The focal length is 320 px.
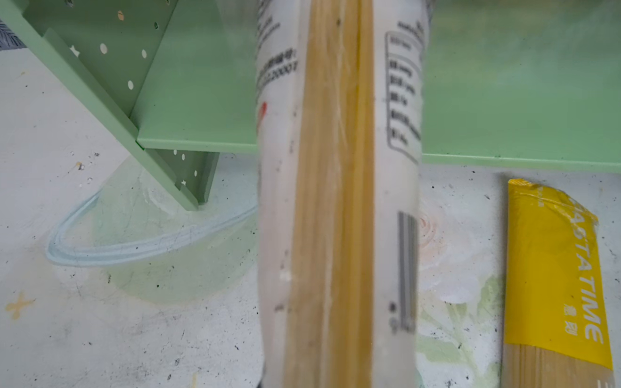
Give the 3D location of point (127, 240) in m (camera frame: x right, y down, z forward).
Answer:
(-0.182, 0.043, 0.339)

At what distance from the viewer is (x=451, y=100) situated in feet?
0.748

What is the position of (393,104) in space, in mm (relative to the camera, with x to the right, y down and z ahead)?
(20, -20, 73)

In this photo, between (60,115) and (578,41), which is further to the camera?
(60,115)

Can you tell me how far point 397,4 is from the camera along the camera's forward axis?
80 mm

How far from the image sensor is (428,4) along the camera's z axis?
8.8 centimetres

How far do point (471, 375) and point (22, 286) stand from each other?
0.419 meters

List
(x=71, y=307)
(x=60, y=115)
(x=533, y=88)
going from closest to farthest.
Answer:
1. (x=533, y=88)
2. (x=71, y=307)
3. (x=60, y=115)

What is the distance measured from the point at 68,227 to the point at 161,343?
0.160 meters

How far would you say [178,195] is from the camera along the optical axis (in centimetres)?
30.4

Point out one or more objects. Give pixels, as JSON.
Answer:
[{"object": "clear spaghetti bag", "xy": [338, 191]}]

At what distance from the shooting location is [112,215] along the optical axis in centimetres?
35.2

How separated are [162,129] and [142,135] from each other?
0.044ft

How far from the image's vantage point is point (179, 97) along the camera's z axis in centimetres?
24.6

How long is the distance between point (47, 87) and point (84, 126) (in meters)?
0.092

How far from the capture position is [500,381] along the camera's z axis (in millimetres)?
259

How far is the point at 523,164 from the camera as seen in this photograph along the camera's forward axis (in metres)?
0.207

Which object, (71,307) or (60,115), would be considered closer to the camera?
(71,307)
